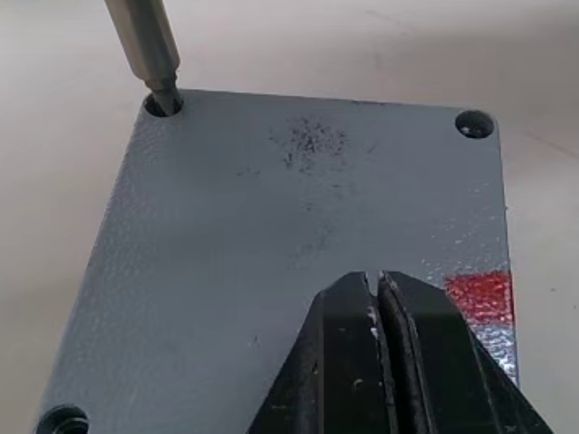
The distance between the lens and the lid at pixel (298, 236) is 4 inches.
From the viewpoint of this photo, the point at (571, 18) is 9 inches away.
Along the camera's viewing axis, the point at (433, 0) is 9 inches out.
